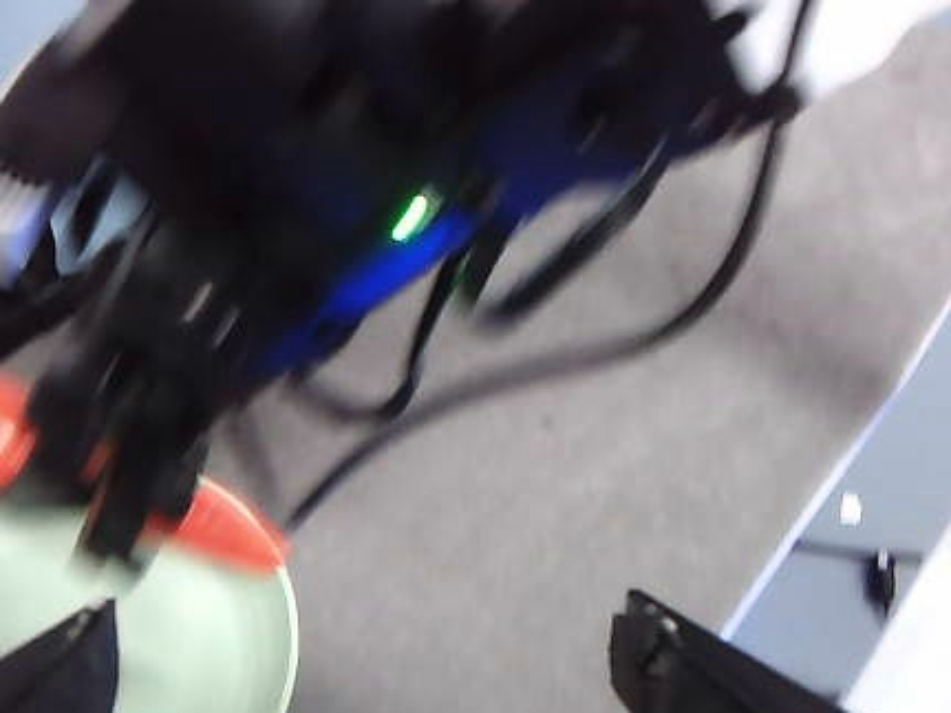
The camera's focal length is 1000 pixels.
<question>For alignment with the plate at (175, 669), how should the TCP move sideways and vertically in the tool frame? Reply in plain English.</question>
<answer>The planar move that aligns the end effector with the plate at (175, 669) is 8.6 centimeters to the left and 18.7 centimeters down.</answer>
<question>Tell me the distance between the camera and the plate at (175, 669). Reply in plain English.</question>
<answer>The range from the camera to the plate at (175, 669) is 44.7 centimeters.</answer>
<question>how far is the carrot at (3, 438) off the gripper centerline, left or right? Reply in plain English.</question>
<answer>Lining my fingers up with the carrot at (3, 438) takes a sideways move of 10.9 centimeters to the left.</answer>
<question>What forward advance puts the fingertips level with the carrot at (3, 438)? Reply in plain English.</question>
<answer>The gripper's remaining advance to be level with the carrot at (3, 438) is 16.3 centimeters.</answer>
